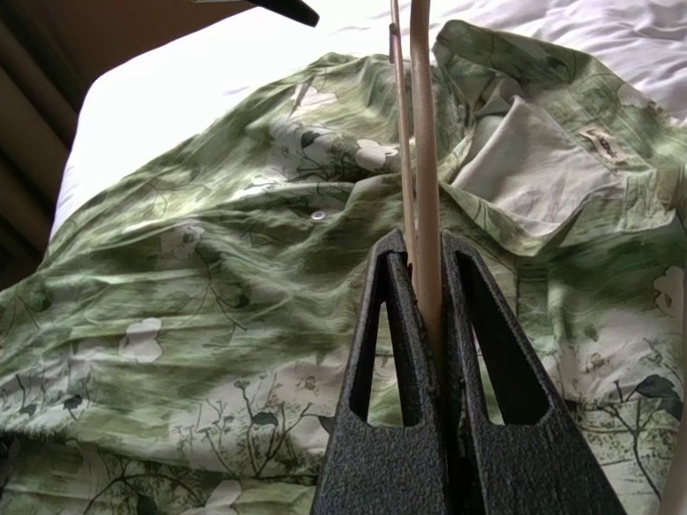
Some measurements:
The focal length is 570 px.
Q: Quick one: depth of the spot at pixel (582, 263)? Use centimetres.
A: about 35 centimetres
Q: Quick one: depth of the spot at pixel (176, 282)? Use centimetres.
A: about 47 centimetres
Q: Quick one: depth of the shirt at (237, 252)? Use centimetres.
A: about 46 centimetres
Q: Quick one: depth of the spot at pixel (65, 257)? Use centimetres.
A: about 55 centimetres
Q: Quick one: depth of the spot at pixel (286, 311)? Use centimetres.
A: about 41 centimetres
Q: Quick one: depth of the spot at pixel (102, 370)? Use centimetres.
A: about 44 centimetres
